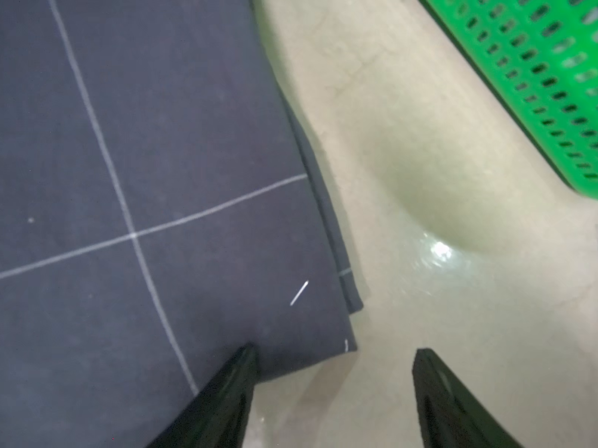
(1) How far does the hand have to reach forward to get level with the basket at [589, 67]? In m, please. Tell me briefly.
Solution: Around 0.048 metres forward.
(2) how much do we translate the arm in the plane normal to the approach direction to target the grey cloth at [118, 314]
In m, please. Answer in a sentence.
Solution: The move is 0.074 metres to the left and 0.024 metres up.
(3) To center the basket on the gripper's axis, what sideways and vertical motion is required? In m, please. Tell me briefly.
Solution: 0.096 metres to the right and 0.094 metres up.
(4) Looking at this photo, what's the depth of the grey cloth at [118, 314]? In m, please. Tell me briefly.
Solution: 0.085 metres or so.
